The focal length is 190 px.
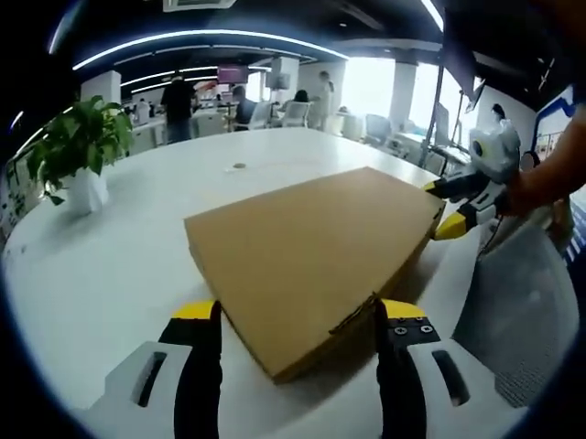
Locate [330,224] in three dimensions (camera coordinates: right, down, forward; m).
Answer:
(0.025, 0.006, 0.164)

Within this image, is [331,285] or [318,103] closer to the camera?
[331,285]

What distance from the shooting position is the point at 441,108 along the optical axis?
0.737 m

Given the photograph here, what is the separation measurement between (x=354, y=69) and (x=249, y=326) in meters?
6.188

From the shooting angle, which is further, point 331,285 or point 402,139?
point 402,139

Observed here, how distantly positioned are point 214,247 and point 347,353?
158 mm

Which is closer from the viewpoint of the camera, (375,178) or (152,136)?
(375,178)

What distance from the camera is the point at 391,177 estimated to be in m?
0.278

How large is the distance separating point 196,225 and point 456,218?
27.8 cm

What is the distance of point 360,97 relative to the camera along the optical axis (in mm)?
4442

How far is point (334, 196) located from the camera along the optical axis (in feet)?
0.684

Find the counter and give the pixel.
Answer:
(110,265)

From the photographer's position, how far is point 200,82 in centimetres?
439.7

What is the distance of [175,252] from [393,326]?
0.284 metres

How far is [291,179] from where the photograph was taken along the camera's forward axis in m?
0.469

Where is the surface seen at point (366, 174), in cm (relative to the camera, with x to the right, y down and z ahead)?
(10.2, -6.7, 28.1)

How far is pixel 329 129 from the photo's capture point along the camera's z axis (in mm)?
3860

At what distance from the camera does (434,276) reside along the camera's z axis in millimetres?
235
